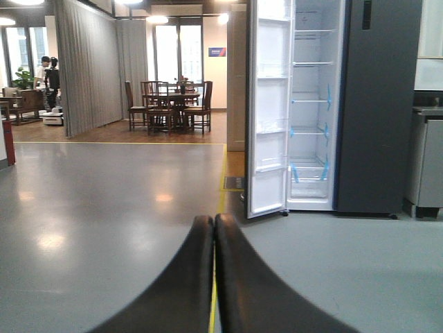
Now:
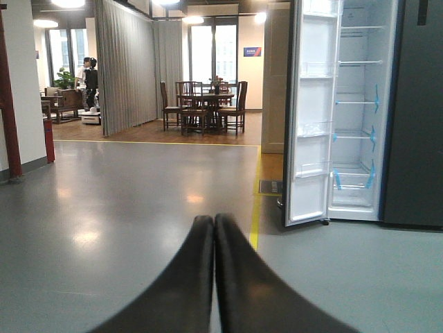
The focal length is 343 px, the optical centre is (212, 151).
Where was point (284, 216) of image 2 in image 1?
[246, 209]
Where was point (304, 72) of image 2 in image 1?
[261, 72]
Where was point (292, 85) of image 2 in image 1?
[250, 85]
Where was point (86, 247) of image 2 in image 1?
[52, 246]
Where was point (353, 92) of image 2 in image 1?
[308, 91]
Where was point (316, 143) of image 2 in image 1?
[274, 139]
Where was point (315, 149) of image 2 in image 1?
[273, 145]
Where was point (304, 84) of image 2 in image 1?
[261, 84]
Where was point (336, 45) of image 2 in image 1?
[290, 47]
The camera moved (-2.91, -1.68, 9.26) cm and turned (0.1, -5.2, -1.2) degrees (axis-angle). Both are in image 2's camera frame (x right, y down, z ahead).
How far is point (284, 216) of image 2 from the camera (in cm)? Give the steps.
In image 1: (246, 209)
Lens distortion: small
Corrected for the turn = (246, 209) rotated by (-0.1, 5.2, 1.2) degrees = (277, 211)
Parallax in x = 277 - 284 = -7 px, too small to triangulate
Depth: about 234.2 cm
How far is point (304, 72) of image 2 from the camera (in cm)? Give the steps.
In image 1: (261, 72)
Lens distortion: small
Corrected for the turn = (261, 72) rotated by (-0.1, 5.2, 1.2) degrees = (295, 73)
Parallax in x = 295 - 304 = -9 px, too small to triangulate
Depth: about 215.6 cm
